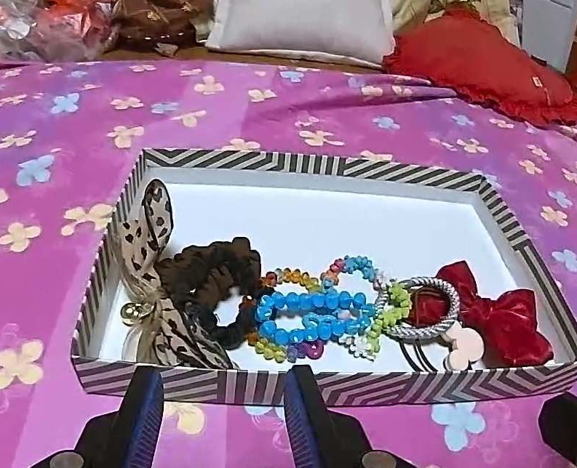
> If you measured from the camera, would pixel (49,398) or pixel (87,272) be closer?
Pixel (49,398).
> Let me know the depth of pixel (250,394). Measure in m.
0.225 m.
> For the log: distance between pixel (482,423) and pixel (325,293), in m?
0.136 m.
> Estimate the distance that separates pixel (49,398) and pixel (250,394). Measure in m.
0.117 m.
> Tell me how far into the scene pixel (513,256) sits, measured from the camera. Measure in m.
0.356 m.
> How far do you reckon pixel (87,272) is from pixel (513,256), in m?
0.347 m.
